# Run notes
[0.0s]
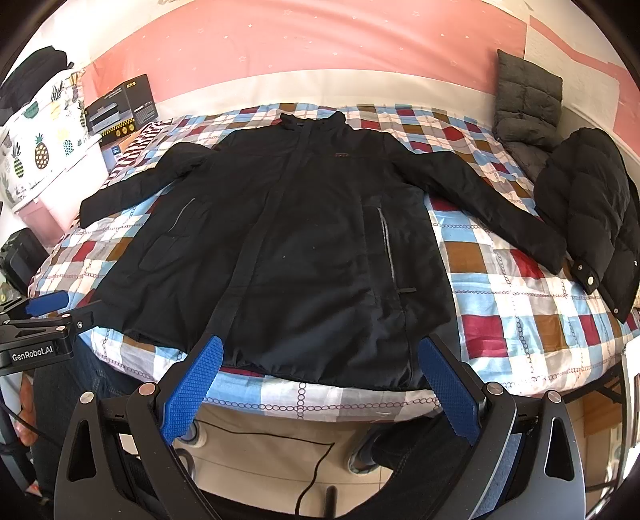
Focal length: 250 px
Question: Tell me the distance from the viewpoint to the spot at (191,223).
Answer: 368 mm.

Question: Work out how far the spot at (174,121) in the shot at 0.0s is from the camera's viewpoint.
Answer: 788 mm.

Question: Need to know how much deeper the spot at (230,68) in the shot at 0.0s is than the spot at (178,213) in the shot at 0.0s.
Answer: 303 mm.

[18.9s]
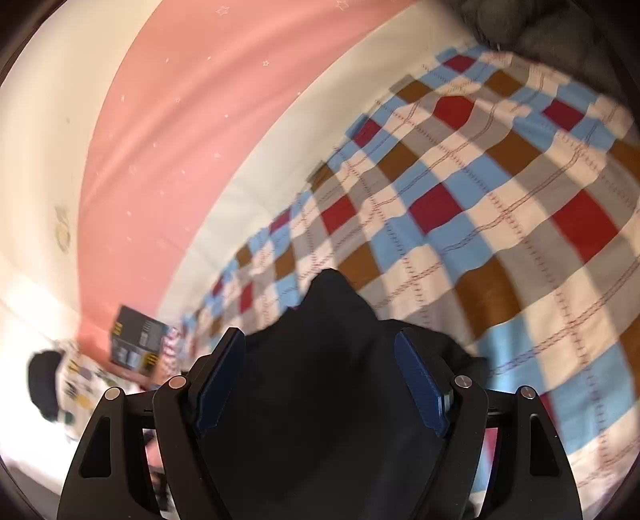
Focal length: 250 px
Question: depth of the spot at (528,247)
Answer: 186 mm.

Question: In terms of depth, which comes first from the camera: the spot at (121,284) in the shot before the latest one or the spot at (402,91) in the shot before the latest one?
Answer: The spot at (121,284) in the shot before the latest one.

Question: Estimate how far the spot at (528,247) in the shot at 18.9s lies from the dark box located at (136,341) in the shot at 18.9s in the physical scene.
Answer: 1230 mm.

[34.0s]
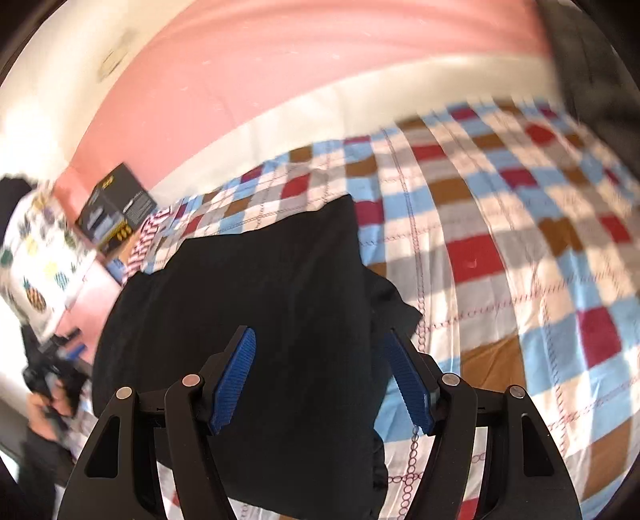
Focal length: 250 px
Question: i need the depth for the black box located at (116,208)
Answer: 652 mm.

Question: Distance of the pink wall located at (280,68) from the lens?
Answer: 465 mm.

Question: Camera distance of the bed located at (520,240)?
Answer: 240 mm.

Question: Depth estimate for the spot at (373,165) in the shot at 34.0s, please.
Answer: 464 mm.

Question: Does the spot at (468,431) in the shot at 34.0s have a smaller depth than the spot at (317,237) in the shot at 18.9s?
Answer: Yes.

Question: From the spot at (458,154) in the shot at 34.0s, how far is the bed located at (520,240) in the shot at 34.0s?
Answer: 247 mm.

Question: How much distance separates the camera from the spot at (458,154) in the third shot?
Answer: 396 mm.

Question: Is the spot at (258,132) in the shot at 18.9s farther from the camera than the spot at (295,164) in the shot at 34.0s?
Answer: No.

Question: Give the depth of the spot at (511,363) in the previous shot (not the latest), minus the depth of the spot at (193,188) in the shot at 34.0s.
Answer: -602 mm.

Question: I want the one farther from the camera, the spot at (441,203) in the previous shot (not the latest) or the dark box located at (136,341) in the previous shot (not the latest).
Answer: The dark box located at (136,341) in the previous shot (not the latest).

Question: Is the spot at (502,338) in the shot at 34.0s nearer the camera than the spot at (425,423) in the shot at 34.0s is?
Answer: No.

